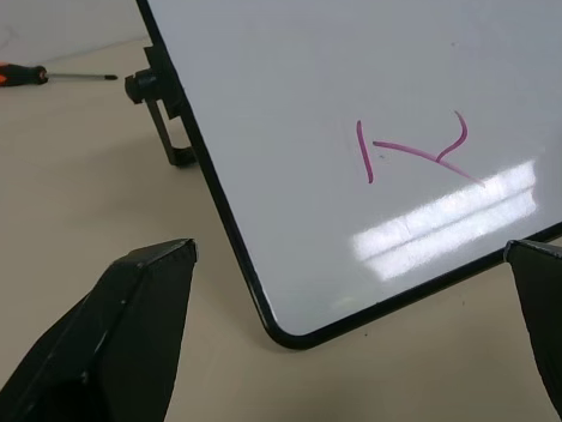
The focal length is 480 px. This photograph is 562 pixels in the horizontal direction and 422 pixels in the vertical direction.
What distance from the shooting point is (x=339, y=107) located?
0.717ft

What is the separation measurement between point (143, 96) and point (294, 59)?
0.242 ft

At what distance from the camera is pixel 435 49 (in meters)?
0.23

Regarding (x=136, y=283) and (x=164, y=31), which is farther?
(x=164, y=31)

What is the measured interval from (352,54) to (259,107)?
0.176 feet

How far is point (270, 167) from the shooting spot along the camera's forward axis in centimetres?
20.9

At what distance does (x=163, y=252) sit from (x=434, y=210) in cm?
14.2

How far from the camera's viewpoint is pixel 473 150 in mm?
208

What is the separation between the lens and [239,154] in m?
0.21

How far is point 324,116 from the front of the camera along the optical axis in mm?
217

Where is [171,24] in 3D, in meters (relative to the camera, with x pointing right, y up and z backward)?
(-0.053, 0.091, -0.235)

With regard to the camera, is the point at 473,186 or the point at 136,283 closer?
the point at 136,283

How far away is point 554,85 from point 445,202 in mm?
86

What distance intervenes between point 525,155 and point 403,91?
0.06 m

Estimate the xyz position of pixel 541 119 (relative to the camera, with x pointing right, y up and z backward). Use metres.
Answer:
(0.122, 0.043, -0.213)

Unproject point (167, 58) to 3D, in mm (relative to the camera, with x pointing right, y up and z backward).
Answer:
(-53, 72, -226)

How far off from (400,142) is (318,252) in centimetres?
6.4

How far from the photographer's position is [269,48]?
9.06 inches

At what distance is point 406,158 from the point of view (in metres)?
0.21

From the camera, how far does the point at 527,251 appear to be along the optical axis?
0.298ft
